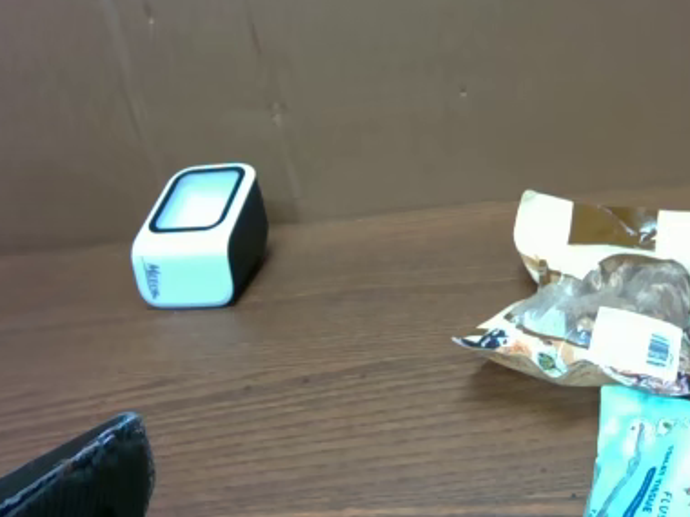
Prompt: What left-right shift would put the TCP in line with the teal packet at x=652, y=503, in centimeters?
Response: 9.1 centimeters right

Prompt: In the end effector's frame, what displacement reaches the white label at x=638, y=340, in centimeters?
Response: 11.9 centimeters right, 13.0 centimeters down and 21.6 centimeters forward

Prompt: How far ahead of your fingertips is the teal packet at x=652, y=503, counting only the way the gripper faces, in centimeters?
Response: 10.4 centimeters

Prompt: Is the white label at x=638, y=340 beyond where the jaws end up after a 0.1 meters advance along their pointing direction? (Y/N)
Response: Y

